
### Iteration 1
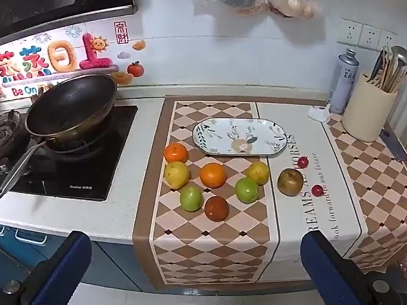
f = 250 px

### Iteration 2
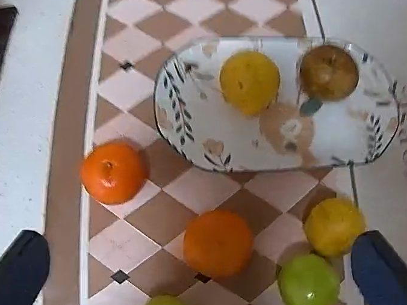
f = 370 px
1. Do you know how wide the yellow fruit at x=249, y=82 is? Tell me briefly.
Roughly 64 mm.
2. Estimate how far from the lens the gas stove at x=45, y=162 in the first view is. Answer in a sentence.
I'd say 707 mm.
